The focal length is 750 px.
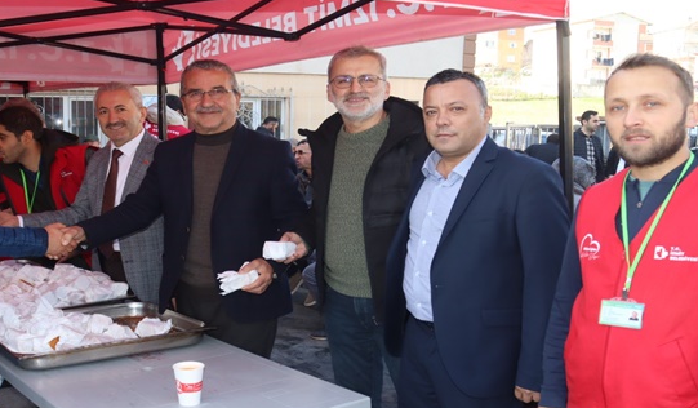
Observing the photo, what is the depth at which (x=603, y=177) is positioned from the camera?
34.2 ft

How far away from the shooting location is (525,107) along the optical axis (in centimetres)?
3953

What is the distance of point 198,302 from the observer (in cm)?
315

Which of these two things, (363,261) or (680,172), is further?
(363,261)

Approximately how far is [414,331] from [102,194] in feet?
6.74

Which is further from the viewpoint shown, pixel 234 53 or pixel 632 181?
pixel 234 53

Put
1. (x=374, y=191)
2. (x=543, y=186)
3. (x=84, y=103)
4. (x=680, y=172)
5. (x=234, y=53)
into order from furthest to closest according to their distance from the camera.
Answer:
(x=84, y=103)
(x=234, y=53)
(x=374, y=191)
(x=543, y=186)
(x=680, y=172)

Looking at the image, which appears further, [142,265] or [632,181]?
[142,265]

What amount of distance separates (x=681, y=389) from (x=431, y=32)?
2367mm

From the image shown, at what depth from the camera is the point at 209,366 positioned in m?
2.56

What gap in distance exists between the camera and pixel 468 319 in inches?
93.5

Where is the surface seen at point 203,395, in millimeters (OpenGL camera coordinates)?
(-442, -582, -2235)

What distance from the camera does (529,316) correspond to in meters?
2.31

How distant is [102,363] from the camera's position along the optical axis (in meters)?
2.55

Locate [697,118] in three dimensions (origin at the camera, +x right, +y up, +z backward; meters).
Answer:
(0.88, 0.21, -1.96)

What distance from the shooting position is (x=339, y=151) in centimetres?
307

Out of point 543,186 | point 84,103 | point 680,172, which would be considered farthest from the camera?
point 84,103

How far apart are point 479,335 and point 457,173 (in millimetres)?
527

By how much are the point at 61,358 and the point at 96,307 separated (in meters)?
0.75

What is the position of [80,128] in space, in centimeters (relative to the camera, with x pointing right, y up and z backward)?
(-538, 152, -1484)

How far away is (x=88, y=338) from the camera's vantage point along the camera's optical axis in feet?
8.51

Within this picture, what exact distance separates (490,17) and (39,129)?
8.81ft

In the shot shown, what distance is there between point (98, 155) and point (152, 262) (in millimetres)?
776
